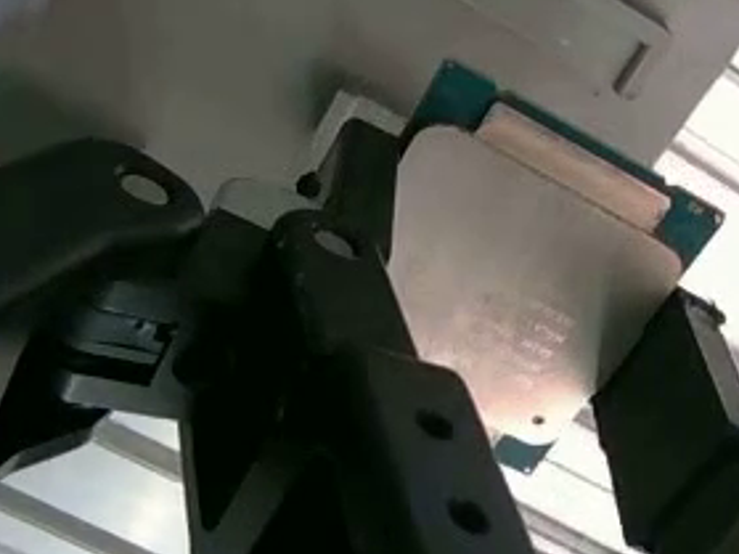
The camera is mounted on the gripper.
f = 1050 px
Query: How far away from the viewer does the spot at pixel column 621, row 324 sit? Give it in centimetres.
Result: 14.4 centimetres
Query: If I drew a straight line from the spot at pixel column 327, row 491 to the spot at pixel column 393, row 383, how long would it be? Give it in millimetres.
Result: 11 millimetres
